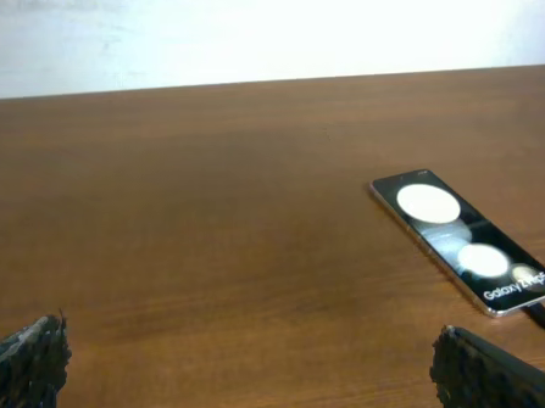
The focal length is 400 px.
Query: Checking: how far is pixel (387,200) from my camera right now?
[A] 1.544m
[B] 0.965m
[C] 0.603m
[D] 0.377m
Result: [D] 0.377m
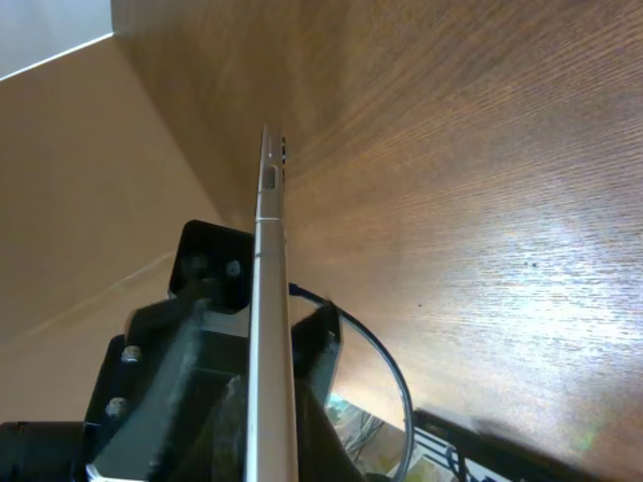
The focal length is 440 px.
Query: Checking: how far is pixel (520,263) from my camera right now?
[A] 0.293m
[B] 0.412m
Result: [A] 0.293m
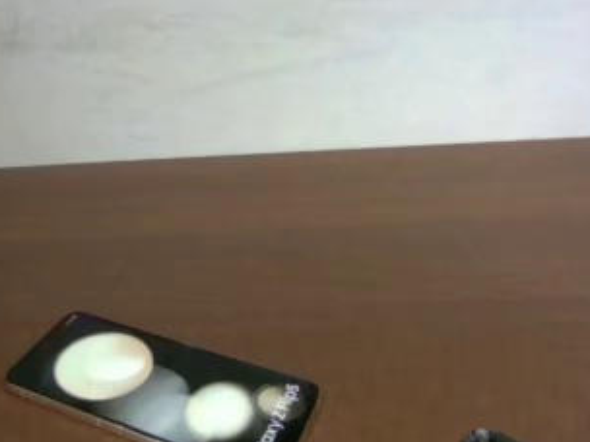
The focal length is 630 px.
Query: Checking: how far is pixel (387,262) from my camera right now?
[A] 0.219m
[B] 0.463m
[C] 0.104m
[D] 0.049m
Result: [B] 0.463m
